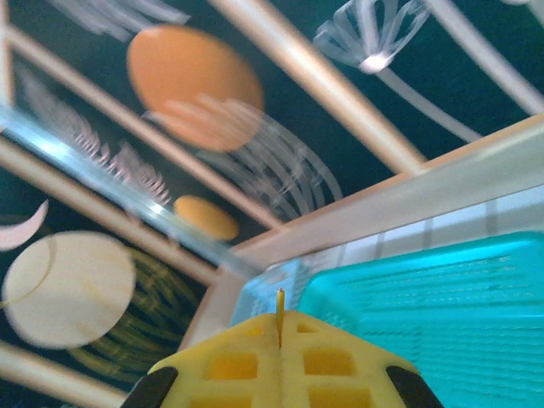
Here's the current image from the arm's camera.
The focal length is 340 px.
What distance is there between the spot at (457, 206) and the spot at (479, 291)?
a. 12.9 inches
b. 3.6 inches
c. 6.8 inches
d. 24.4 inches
c. 6.8 inches

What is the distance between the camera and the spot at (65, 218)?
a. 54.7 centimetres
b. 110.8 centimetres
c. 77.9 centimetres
c. 77.9 centimetres

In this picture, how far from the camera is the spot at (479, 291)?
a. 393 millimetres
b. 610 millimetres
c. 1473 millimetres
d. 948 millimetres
a. 393 millimetres

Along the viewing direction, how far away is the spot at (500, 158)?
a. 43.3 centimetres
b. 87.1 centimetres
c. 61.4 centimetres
a. 43.3 centimetres

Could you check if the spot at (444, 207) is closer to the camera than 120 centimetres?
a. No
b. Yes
b. Yes

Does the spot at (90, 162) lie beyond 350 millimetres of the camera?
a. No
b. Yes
b. Yes

